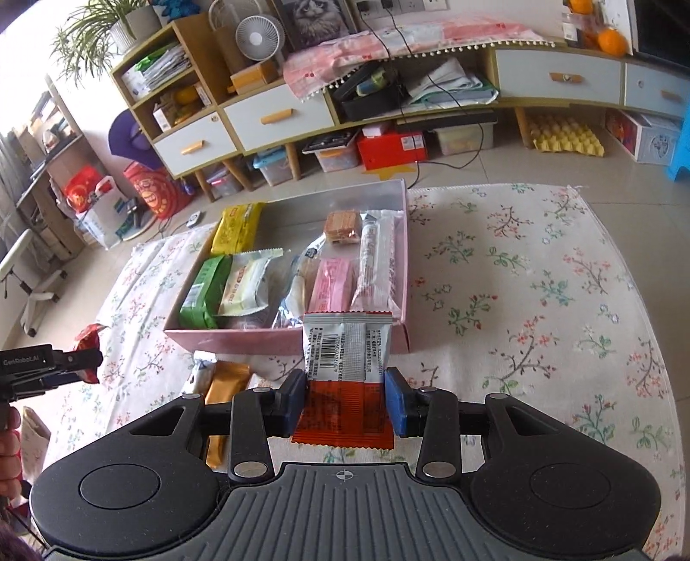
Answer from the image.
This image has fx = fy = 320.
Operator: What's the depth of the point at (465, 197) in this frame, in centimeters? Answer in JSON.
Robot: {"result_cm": 35.7}
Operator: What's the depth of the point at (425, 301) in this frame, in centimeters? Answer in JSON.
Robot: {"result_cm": 28.6}
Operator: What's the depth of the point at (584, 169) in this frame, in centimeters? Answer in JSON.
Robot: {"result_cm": 76.6}
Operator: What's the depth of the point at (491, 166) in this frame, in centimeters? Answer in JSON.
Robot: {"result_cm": 88.6}
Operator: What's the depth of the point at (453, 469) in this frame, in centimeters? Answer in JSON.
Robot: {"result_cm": 5.6}
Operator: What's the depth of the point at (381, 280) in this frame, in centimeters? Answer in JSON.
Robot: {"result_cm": 28.0}
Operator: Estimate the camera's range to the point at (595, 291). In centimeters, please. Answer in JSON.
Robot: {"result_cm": 23.0}
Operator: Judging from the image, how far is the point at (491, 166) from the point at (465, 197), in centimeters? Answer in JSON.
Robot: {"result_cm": 68.3}
